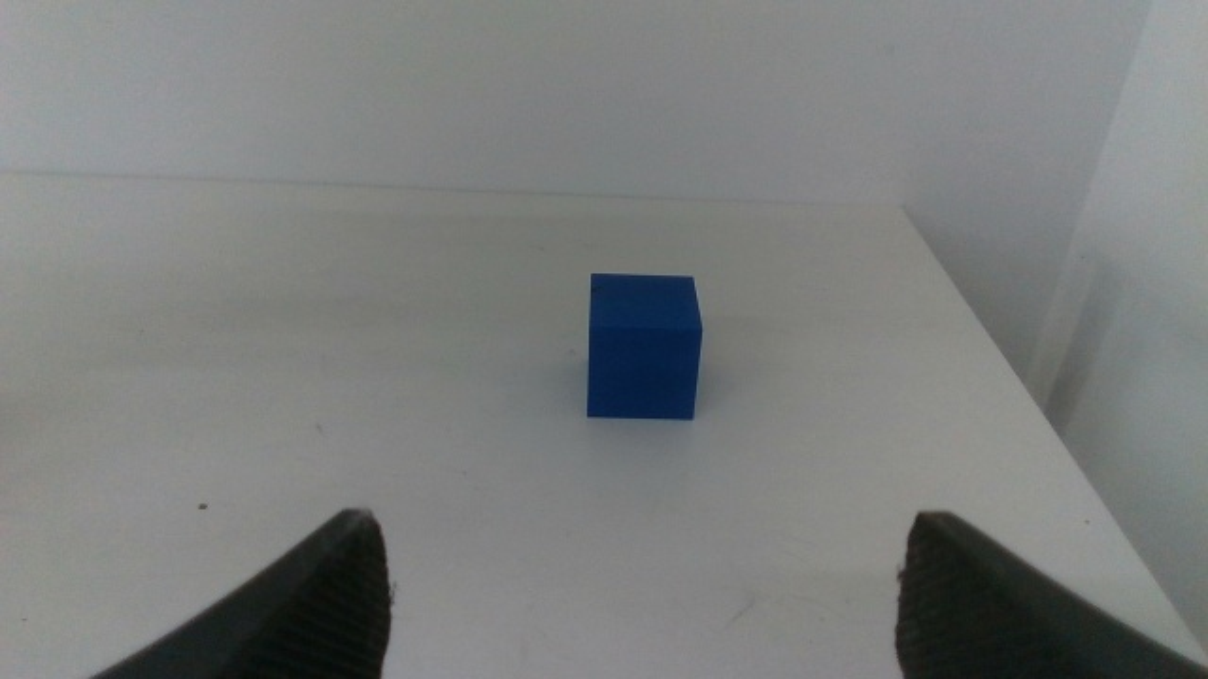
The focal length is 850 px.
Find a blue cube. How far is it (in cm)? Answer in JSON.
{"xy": [644, 347], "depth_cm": 38.0}
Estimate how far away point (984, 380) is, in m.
0.439
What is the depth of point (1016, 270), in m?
0.661
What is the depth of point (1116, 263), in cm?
58.9
